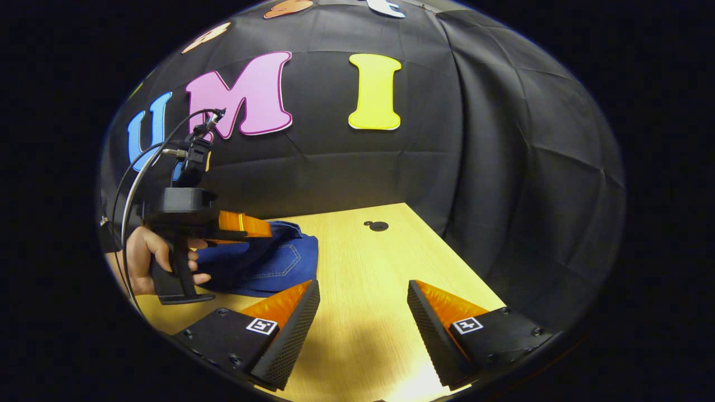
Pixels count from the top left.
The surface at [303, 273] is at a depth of 31.2 cm.
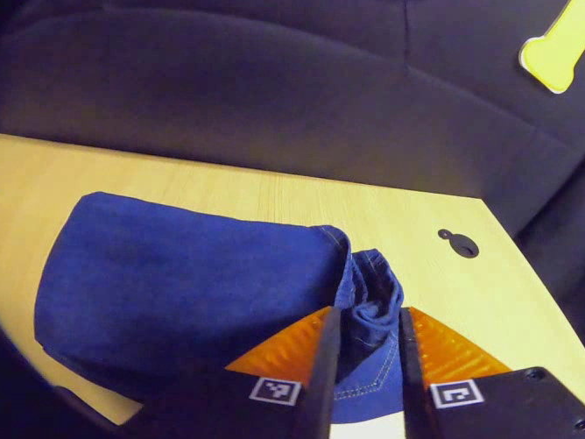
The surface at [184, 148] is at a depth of 33.9 cm.
